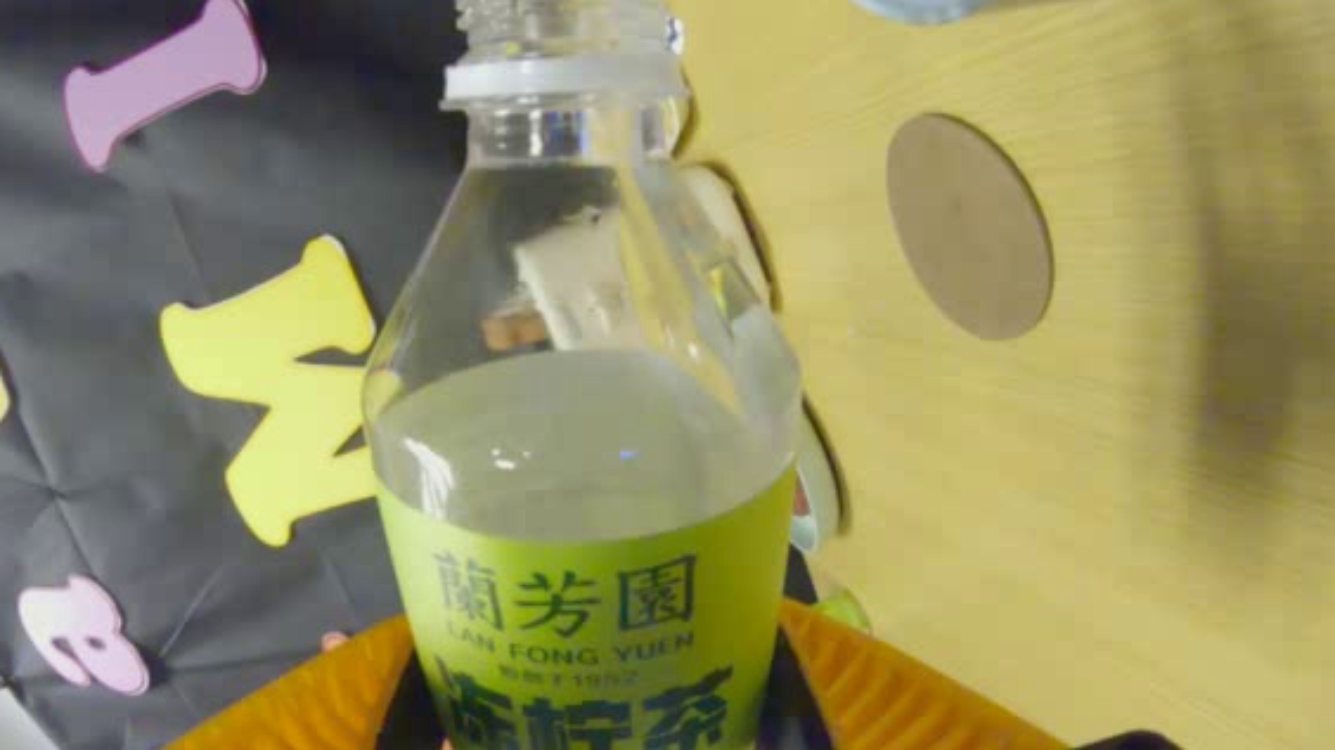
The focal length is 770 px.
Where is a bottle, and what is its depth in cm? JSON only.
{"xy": [576, 384], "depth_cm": 8.5}
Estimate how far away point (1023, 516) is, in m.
0.332
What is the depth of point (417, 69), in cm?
79.6
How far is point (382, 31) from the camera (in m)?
0.791
